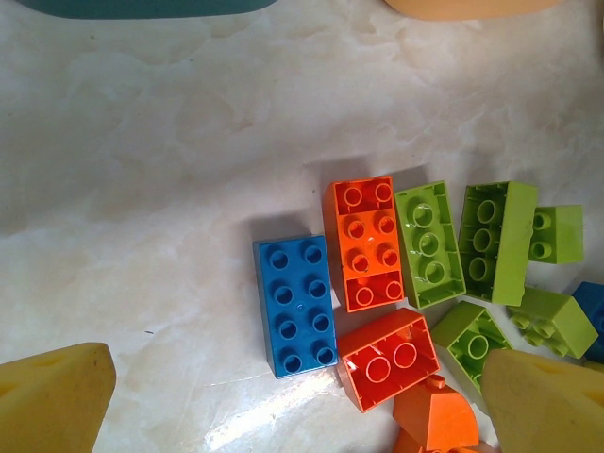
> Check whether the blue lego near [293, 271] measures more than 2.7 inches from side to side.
No
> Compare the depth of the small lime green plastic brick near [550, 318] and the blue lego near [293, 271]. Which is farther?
The small lime green plastic brick
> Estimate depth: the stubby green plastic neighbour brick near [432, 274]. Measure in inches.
Roughly 8.0 inches
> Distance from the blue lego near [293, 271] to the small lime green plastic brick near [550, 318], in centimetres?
Roughly 14.7 centimetres
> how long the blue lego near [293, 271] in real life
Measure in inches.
Roughly 2.4 inches
